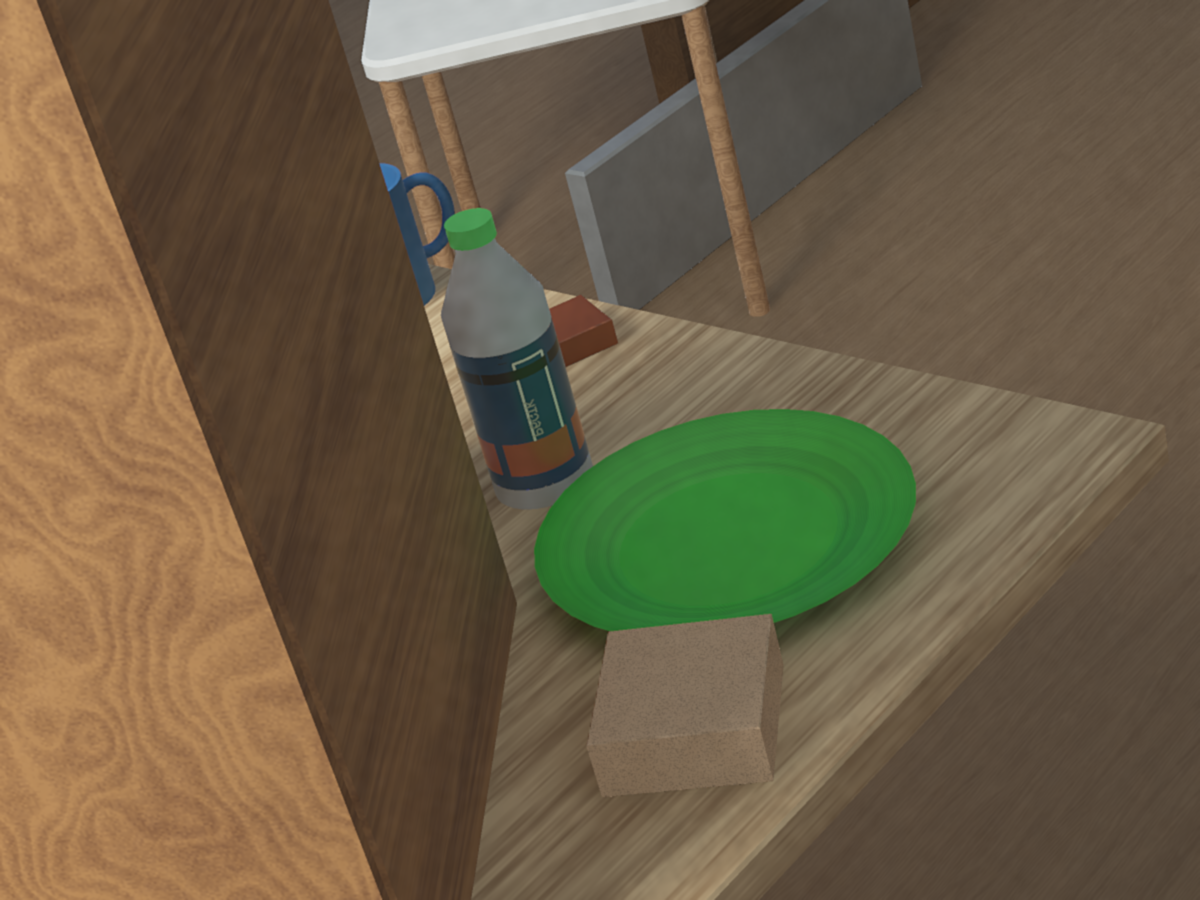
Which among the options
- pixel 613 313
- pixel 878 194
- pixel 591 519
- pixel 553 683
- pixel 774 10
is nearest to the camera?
pixel 553 683

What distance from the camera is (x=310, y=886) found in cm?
104.1

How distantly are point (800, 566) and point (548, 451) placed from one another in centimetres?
19.7

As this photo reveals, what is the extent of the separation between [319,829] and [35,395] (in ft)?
0.803

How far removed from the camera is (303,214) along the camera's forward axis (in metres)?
1.081

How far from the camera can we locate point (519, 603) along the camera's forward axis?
4.568 ft

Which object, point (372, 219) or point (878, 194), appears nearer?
point (372, 219)

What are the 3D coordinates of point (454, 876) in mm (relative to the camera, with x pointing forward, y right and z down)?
(1156, -74, 216)

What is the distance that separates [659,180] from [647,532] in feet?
5.511

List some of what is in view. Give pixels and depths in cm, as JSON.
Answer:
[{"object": "box", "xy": [687, 706], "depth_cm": 121.0}, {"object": "bottle", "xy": [510, 368], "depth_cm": 142.1}]

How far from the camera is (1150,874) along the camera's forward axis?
6.564 feet

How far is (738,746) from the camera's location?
3.909 ft

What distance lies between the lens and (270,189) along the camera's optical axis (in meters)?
1.036

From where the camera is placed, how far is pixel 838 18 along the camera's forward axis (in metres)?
3.263

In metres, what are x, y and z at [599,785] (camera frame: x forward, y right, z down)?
(1.218, 0.000, 0.179)

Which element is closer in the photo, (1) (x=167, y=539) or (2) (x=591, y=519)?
(1) (x=167, y=539)

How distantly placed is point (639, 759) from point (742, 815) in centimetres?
6.2

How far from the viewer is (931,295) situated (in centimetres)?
292.8
